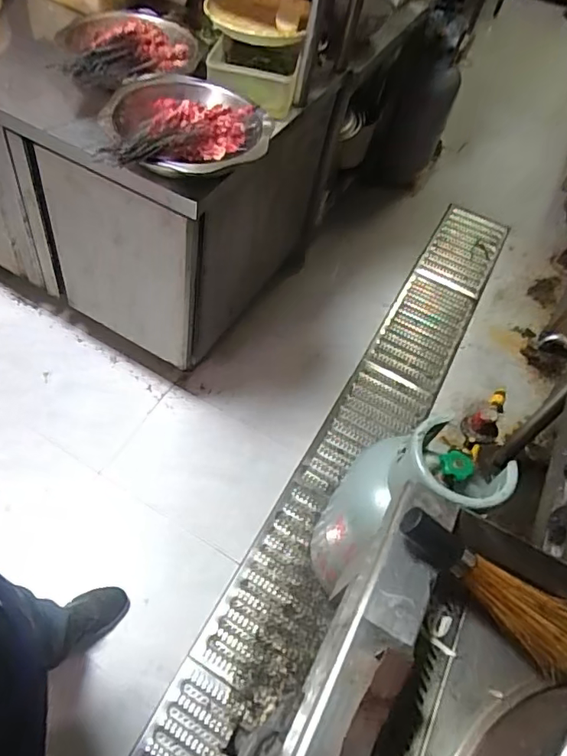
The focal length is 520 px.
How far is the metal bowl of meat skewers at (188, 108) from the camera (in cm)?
112.7
